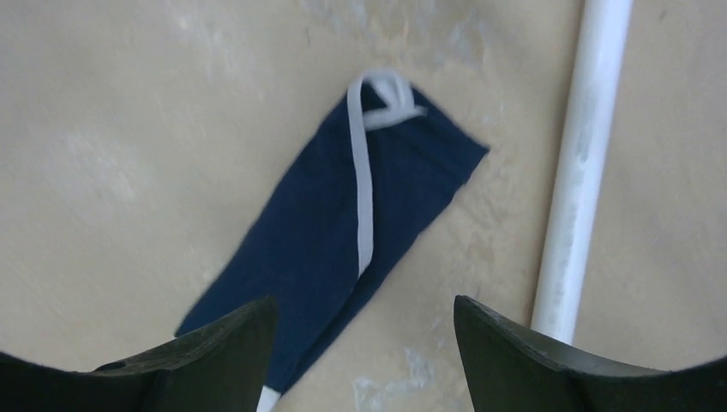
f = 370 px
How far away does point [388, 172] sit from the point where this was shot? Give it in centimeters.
23.4 centimeters

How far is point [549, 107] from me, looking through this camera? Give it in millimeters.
245 millimeters

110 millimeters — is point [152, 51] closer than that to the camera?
No

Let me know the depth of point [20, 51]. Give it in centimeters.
20.2 centimeters

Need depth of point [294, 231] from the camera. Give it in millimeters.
228 millimeters

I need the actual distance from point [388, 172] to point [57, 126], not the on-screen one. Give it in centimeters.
19.2 centimeters

